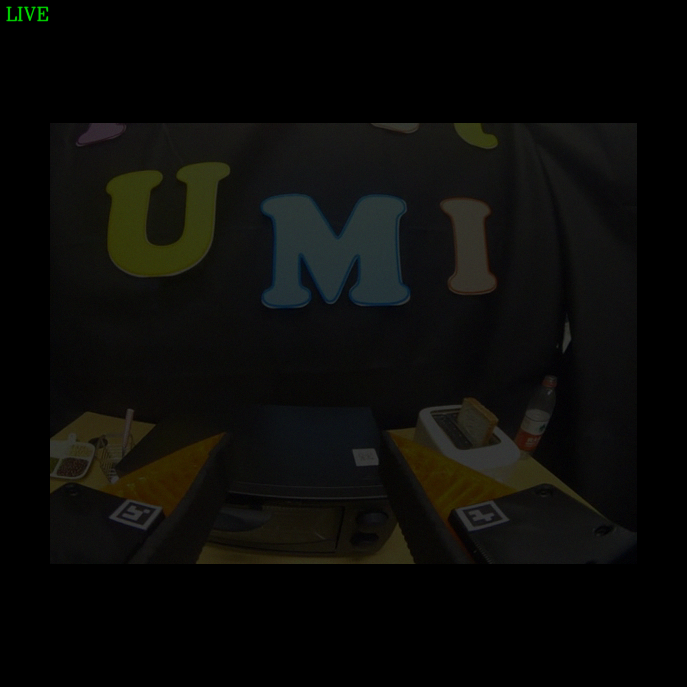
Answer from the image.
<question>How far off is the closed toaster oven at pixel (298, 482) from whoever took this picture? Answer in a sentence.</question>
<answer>As far as I can tell, the closed toaster oven at pixel (298, 482) is 279 mm from the camera.</answer>
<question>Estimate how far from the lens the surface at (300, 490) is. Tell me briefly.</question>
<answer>The surface at (300, 490) is at a depth of 267 mm.</answer>
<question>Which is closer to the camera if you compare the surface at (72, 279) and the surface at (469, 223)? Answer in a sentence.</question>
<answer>The surface at (72, 279) and the surface at (469, 223) differ in depth, and the closer of them is the surface at (72, 279).</answer>
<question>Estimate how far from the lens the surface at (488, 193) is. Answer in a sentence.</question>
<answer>Relative to the camera, the surface at (488, 193) sits at a depth of 660 mm.</answer>
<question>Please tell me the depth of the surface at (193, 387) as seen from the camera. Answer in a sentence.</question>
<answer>The surface at (193, 387) has a depth from the camera of 602 mm.</answer>
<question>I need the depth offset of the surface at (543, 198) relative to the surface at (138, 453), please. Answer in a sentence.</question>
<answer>The camera's distance to the surface at (543, 198) is greater than its distance to the surface at (138, 453) by 363 mm.</answer>
